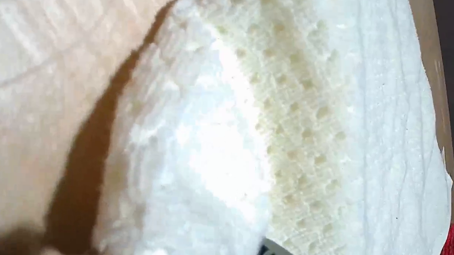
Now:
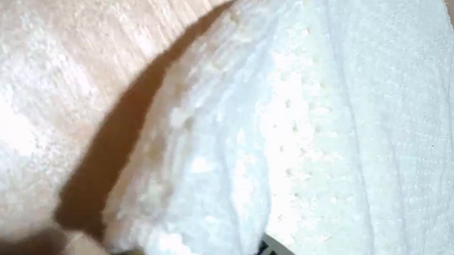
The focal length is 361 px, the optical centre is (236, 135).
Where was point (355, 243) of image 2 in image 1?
[260, 171]
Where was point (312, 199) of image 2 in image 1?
[181, 103]
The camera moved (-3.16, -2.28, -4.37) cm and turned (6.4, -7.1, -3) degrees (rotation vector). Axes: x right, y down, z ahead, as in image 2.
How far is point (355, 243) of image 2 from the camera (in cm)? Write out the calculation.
Same point in image 1: (260, 171)
Lens distortion: small
Without the rotation = (260, 171) rotated by (-6.4, 7.1, 3) degrees = (303, 216)
Parallax in x = 303 - 355 = -52 px
Pixels from centre = 303 - 236 = 67 px
Depth = (focal length * move right - pixels from centre * move ahead) / parallax = (361 * (-3.16) - 67 * (-4.37)) / (-52) = (-1140.76 - (-292.79)) / (-52) = -847.97 / (-52) = 16.3 cm
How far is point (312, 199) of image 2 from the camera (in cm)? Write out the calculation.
Same point in image 1: (181, 103)
Lens distortion: small
Without the rotation = (181, 103) rotated by (-6.4, 7.1, 3) degrees = (227, 142)
Parallax in x = 227 - 312 = -85 px
Pixels from centre = 227 - 236 = -9 px
Depth = (focal length * move right - pixels from centre * move ahead) / parallax = (361 * (-3.16) - (-9) * (-4.37)) / (-85) = (-1140.76 - 39.33) / (-85) = -1180.09 / (-85) = 13.9 cm
